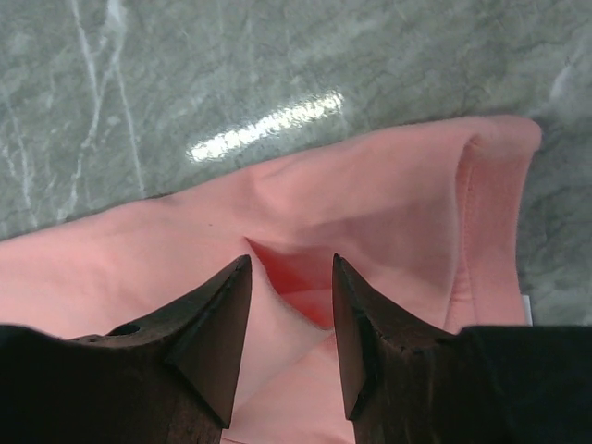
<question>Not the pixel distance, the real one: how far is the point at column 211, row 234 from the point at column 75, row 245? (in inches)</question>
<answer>4.8 inches.</answer>
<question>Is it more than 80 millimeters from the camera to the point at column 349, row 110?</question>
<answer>Yes.</answer>
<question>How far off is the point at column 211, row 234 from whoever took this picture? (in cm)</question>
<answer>19.2 centimeters.</answer>
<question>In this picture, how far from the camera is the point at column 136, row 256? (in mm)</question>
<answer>230 millimeters.</answer>
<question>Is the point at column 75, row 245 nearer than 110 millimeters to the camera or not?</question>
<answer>No.</answer>
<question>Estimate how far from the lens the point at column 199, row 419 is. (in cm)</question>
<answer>8.0 centimeters.</answer>
